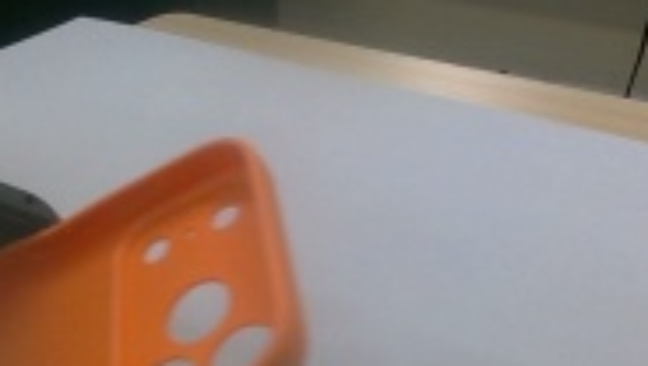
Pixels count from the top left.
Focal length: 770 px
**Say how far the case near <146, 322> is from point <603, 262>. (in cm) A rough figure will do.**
21 cm

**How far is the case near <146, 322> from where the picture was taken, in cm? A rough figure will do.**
17 cm

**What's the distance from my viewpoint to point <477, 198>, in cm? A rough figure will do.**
36 cm

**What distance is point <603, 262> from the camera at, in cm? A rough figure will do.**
32 cm

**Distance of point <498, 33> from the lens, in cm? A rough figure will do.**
156 cm

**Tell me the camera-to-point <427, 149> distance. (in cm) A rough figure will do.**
41 cm

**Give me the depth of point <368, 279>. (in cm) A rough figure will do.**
31 cm

